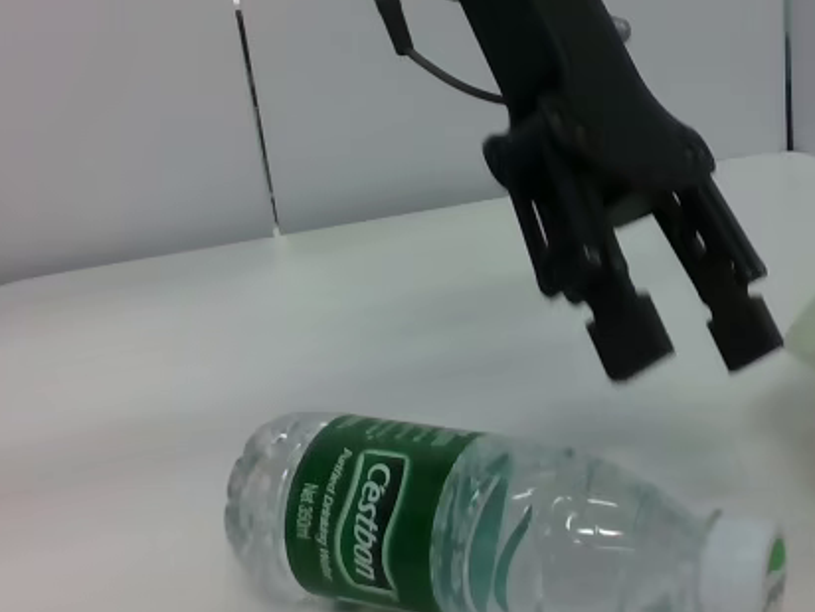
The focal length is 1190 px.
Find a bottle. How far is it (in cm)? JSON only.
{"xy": [483, 531], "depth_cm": 35.4}
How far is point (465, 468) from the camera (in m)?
0.367
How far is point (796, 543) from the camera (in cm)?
41.4
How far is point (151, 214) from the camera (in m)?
0.828
